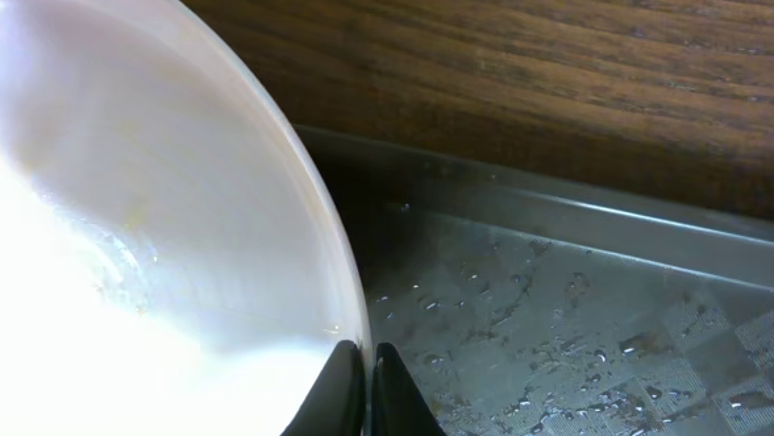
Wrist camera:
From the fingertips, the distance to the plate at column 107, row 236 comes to 8.7cm.
